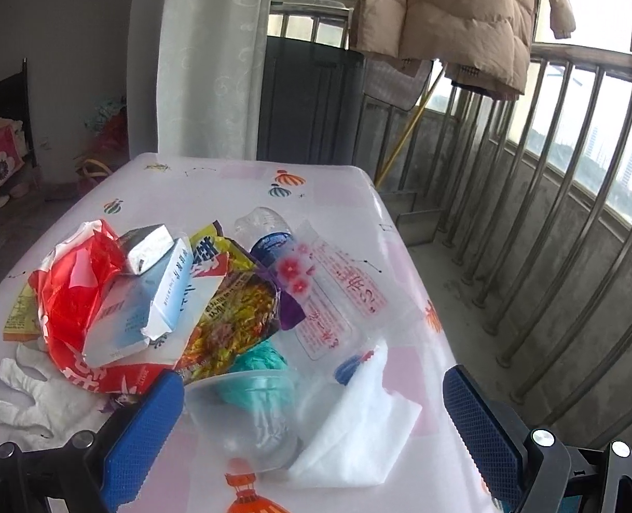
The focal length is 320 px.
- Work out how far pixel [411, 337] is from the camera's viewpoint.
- About 29.6 cm from the camera.
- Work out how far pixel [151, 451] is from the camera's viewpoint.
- About 7.0 cm from the camera.
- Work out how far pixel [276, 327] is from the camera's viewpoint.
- About 20.3 cm from the camera.
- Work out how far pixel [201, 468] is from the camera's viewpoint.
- About 17.0 cm from the camera.
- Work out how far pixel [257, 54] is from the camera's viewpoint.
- About 82.5 cm from the camera.
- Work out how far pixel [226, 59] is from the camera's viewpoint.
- About 77.1 cm from the camera.
